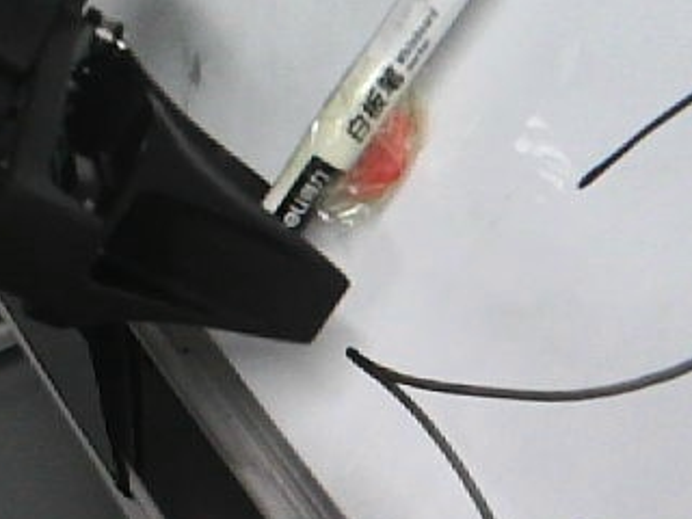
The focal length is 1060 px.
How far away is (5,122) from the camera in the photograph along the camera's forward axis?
0.227m

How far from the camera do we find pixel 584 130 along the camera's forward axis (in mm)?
267

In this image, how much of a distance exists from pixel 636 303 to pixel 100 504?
1.097m

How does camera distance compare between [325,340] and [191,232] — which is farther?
[325,340]

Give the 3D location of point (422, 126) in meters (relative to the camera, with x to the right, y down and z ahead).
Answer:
(0.021, -0.036, 0.294)

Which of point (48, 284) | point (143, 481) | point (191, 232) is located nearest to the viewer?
point (48, 284)

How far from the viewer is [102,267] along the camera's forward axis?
23.5 cm

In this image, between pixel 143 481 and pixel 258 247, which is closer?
pixel 258 247

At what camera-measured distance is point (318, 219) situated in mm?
310

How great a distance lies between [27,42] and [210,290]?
69mm

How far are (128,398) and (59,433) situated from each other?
2.360 feet

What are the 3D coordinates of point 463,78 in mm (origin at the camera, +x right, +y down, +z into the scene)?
(31, -48, 289)

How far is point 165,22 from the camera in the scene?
35.9cm

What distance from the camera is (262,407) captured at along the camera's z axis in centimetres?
31.4

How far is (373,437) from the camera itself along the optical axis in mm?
289

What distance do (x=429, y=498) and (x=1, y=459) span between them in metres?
1.115

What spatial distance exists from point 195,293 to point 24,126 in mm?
59

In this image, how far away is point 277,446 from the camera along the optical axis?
12.08 inches

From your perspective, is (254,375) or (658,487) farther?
(254,375)

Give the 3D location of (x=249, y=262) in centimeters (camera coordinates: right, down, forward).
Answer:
(-2.3, 0.1, 25.0)

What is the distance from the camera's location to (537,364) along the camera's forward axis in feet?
0.870

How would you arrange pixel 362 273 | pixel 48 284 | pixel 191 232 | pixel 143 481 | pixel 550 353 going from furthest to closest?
pixel 143 481
pixel 362 273
pixel 550 353
pixel 191 232
pixel 48 284
